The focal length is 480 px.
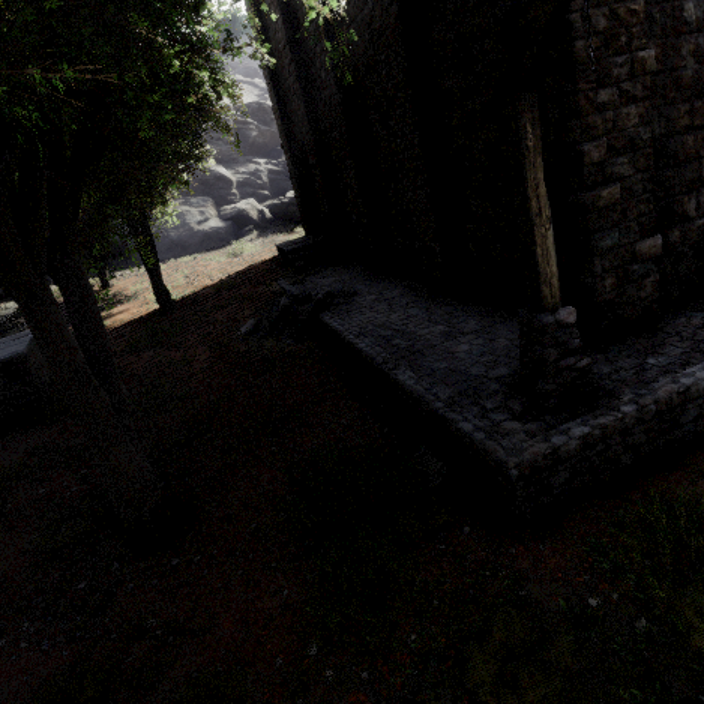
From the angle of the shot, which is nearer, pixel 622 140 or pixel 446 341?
pixel 622 140

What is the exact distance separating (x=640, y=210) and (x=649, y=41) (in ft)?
8.07

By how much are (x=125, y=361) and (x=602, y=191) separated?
12.5 metres

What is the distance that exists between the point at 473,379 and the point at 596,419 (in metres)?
2.17

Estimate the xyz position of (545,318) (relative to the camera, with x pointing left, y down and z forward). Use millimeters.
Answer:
(-2439, -436, 6002)

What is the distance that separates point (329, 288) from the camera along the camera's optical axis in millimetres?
14788

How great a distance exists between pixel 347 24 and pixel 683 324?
11.9 m

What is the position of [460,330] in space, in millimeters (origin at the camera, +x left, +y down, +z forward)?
(-2184, -459, 9672)

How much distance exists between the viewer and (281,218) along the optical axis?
31.7 meters

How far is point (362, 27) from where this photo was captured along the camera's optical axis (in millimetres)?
12325

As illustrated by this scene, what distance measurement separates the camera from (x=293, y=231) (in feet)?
96.7

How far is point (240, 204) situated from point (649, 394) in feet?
96.5

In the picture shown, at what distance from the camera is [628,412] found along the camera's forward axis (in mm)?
5726

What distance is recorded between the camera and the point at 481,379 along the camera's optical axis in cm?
758

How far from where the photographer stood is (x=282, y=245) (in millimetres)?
22975

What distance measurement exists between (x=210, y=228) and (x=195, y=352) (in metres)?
18.7

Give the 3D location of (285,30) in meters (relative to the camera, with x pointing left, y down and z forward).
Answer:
(2.53, -12.29, 17.32)

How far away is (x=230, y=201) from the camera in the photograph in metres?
32.8

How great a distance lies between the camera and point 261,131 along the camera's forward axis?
1445 inches
